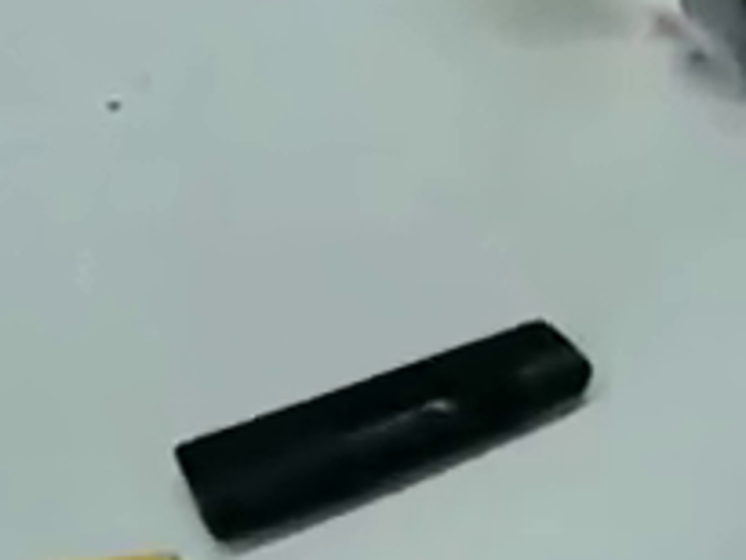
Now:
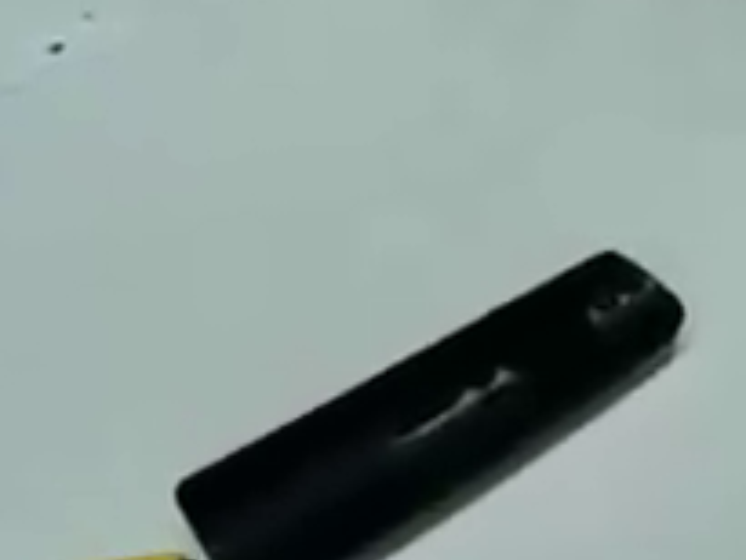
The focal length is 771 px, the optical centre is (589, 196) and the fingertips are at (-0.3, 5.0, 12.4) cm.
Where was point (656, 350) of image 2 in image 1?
[567, 399]
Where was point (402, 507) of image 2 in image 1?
[348, 484]
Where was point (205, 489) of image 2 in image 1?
[200, 451]
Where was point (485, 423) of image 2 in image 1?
[421, 433]
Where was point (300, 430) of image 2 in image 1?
[278, 419]
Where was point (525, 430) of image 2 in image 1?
[451, 443]
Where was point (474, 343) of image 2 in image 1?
[423, 374]
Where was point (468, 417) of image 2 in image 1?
[407, 427]
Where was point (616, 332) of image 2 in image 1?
[535, 382]
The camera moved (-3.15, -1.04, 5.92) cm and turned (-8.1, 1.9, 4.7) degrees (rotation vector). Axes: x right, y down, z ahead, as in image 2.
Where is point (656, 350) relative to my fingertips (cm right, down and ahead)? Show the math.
In image 1: (567, 399)
Lens distortion: small
Corrected for the turn = (567, 399) rotated by (8.1, -1.9, -4.7) degrees = (554, 288)
Parallax in x = 554 - 656 = -102 px
Pixels from centre = 554 - 589 = -35 px
Depth = (focal length * move right - pixels from centre * move ahead) / parallax = (771 * (-3.15) - (-35) * 5.92) / (-102) = (-2428.65 - (-207.2)) / (-102) = -2221.45 / (-102) = 21.8 cm
Right of the camera = (x - centre x) * depth / focal length = (656 - 589) * 21.8 / 771 = 1.9 cm
Down from the camera = (y - centre y) * depth / focal length = (350 - 196) * 21.8 / 771 = 4.4 cm
From the fingertips = (right, down, depth) - fingertips = (1.9, 4.4, 21.8) - (-0.3, 5.0, 12.4) = (2.2, -0.6, 9.4) cm
Is that point where the fingertips would close? no
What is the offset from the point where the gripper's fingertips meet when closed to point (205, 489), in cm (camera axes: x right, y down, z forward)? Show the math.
In image 1: (200, 451)
Lens distortion: large, but it has little effect on this depth
Corrected for the turn = (200, 451) rotated by (8.1, -1.9, -4.7) degrees = (201, 369)
Parallax in y = 369 - 489 = -120 px
Pixels from centre = 369 - 196 = 173 px
Depth = (focal length * move down - pixels from centre * move ahead) / parallax = (771 * (-1.04) - 173 * 5.92) / (-120) = (-801.84 - 1024.16) / (-120) = -1826 / (-120) = 15.2 cm
Right of the camera: about -8.8 cm
Down from the camera: about 6.7 cm
From the fingertips = (right, down, depth) - fingertips = (-8.8, 6.7, 15.2) - (-0.3, 5.0, 12.4) = (-8.5, 1.7, 2.8) cm
Is that point where the fingertips would close? no
